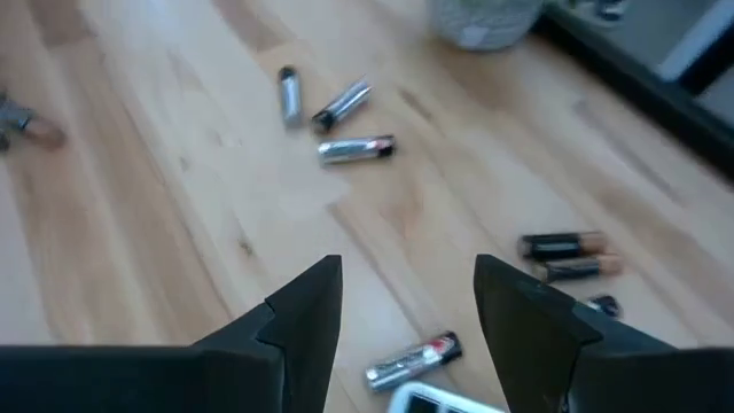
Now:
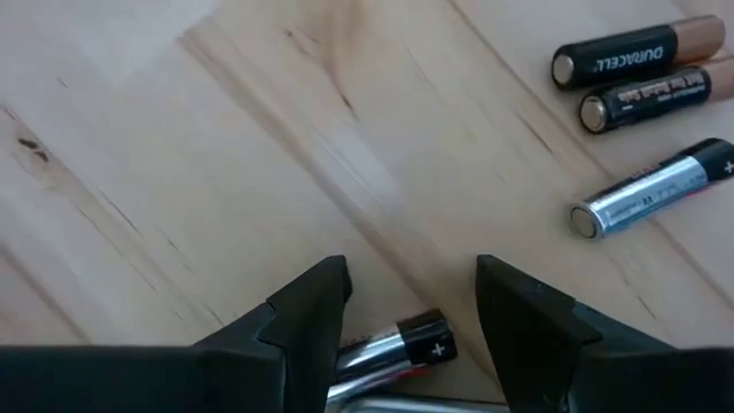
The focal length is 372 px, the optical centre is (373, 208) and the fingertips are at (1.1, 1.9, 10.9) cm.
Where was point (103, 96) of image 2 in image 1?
[285, 228]
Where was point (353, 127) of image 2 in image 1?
[411, 265]
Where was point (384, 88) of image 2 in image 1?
[430, 247]
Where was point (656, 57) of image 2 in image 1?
[572, 248]
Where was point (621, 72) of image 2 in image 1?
[553, 253]
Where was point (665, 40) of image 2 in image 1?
[576, 240]
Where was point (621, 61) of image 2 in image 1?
[553, 247]
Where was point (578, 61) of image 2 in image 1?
[531, 244]
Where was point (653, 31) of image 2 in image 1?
[569, 235]
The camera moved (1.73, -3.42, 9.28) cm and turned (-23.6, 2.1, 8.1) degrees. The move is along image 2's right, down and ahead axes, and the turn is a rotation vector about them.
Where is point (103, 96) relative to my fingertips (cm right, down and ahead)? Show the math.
In image 1: (285, 228)
Lens distortion: small
Corrected for the turn = (285, 228) rotated by (23.6, -2.1, -8.1) degrees = (257, 83)
Disparity in x = 257 − 103 = 154 px
Pixels from centre = 257 − 373 = -116 px
Depth = (focal length × move right − pixels from centre × move ahead) / disparity = (372 × 1.73 − (-116) × 9.28) / 154 = (643.56 − (-1076.48)) / 154 = 1720.04 / 154 = 11.2 cm
Right of the camera = (x − centre x) × depth / focal length = (103 − 373) × 11.2 / 372 = -8.1 cm
Down from the camera = (y − centre y) × depth / focal length = (96 − 208) × 11.2 / 372 = -3.4 cm
Offset = (right, down, depth) − fingertips = (-8.1, -3.4, 11.2) − (1.1, 1.9, 10.9) = (-9.2, -5.3, 0.3) cm
Would closing now pinch that exact spot? no
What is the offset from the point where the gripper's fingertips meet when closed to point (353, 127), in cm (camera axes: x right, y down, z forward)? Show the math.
In image 1: (411, 265)
Lens distortion: small
Corrected for the turn = (411, 265) rotated by (23.6, -2.1, -8.1) degrees = (395, 104)
Disparity in x = 395 − 353 = 42 px
Pixels from centre = 395 − 373 = 22 px
Depth = (focal length × move right − pixels from centre × move ahead) / disparity = (372 × 1.73 − 22 × 9.28) / 42 = (643.56 − 204.16) / 42 = 439.4 / 42 = 10.5 cm
Right of the camera = (x − centre x) × depth / focal length = (353 − 373) × 10.5 / 372 = -0.6 cm
Down from the camera = (y − centre y) × depth / focal length = (127 − 208) × 10.5 / 372 = -2.3 cm
Offset = (right, down, depth) − fingertips = (-0.6, -2.3, 10.5) − (1.1, 1.9, 10.9) = (-1.7, -4.2, -0.4) cm
Would closing now pinch that exact spot? no
